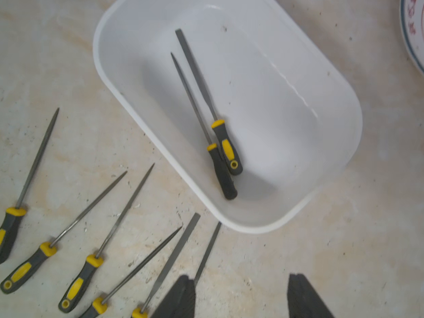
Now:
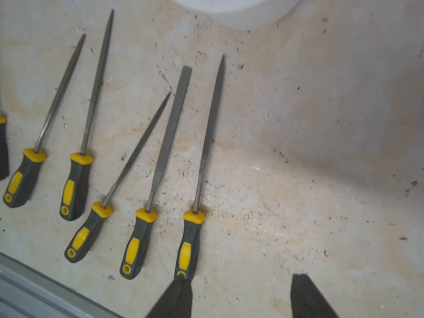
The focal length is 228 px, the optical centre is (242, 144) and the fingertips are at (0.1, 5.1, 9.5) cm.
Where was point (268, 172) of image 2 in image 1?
[237, 294]
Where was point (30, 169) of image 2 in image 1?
[40, 261]
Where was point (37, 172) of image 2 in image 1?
[41, 262]
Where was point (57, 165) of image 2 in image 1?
[65, 260]
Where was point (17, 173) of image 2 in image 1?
[26, 263]
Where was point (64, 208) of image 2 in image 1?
[65, 302]
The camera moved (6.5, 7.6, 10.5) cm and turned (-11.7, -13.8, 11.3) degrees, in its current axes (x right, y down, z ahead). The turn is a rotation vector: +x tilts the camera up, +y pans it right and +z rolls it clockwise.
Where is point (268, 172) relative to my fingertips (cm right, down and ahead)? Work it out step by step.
Same point in image 1: (237, 294)
Lens distortion: small, but non-square pixels can throw off triangulation
Depth by eye ≈ 16.9 cm
Right of the camera ≈ 1.9 cm
Down from the camera ≈ 1.9 cm
Offset = (right, down, depth) - fingertips = (1.9, 1.9, 16.9) - (0.1, 5.1, 9.5) = (1.8, -3.2, 7.4) cm
Is that point where the fingertips would close? no
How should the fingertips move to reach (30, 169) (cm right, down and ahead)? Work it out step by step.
Same point in image 1: (40, 261)
Lens distortion: small
Without the rotation = (40, 261) rotated by (11.7, 13.8, -11.3) degrees = (149, 219)
Disparity in x = 149 - 30 = 119 px
Pixels from centre = 149 - 242 = -93 px
Depth = (focal length × move right - pixels from centre × move ahead) / disparity = (228 × 6.5 - (-93) × 10.5) / 119 = (1482 - (-976.5)) / 119 = 2458.5 / 119 = 20.7 cm
Right of the camera ≈ -19.3 cm
Down from the camera ≈ 2.0 cm
Offset = (right, down, depth) - fingertips = (-19.3, 2.0, 20.7) - (0.1, 5.1, 9.5) = (-19.4, -3.1, 11.2) cm
Is that point where the fingertips would close? no
